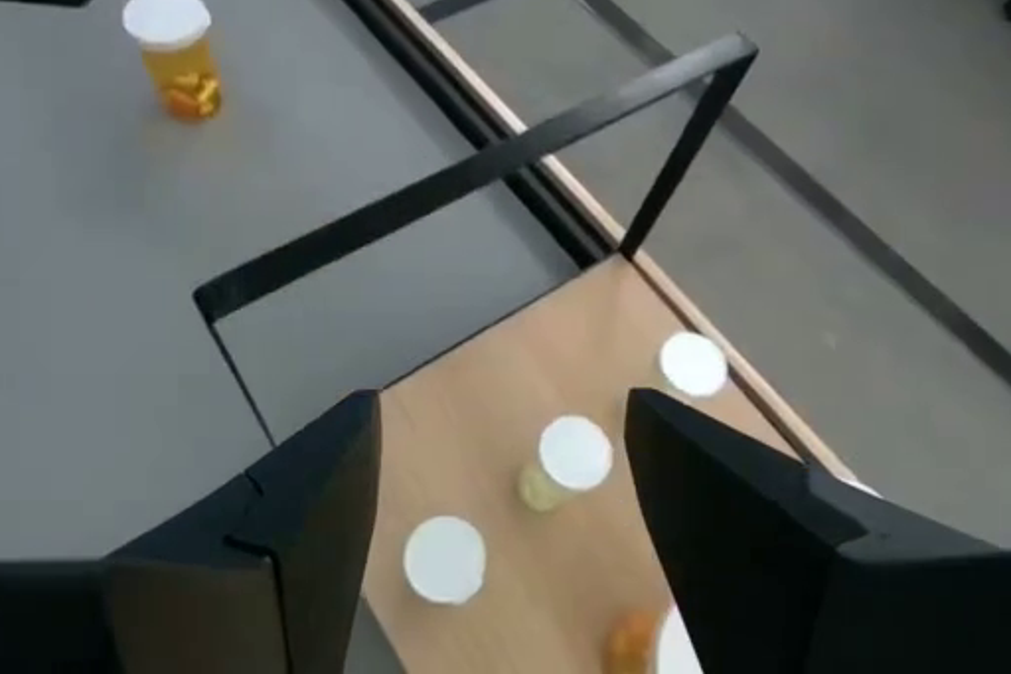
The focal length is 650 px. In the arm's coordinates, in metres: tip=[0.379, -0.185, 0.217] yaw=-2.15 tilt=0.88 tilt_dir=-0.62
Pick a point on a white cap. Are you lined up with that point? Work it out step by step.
White cap: pixel (166, 10)
Spot straight below the gripper: (473, 547)
Offset right in the picture ≈ -0.171 m
Offset up in the picture ≈ 0.289 m
Picture right, in the arm's axes = (cos(yaw), sin(yaw)) = (cos(-2.15), sin(-2.15)) = (-0.547, -0.837)
Picture up, in the arm's axes = (-sin(yaw), cos(yaw)) = (0.837, -0.547)
Move = offset right × picture right + offset up × picture up = -0.171 × (-0.547, -0.837) + 0.289 × (0.837, -0.547) = (0.335, -0.015) m
Target = tip + move = (0.379, -0.185) + (0.335, -0.015) = (0.714, -0.200) m
Length of the move = √(0.335² + (-0.015)²) = 0.335 m
Lined up (within 0.02 m)? 0.335 ≥ 0.02, so no
